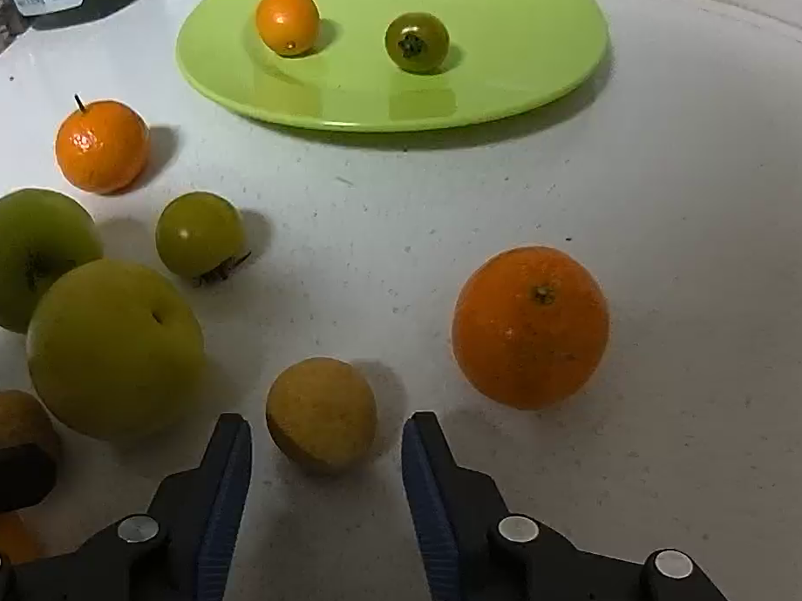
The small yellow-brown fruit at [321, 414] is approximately 0.027 meters in width.
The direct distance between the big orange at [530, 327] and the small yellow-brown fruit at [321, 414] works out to 0.054 meters.
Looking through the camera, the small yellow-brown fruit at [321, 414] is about 0.126 meters away.
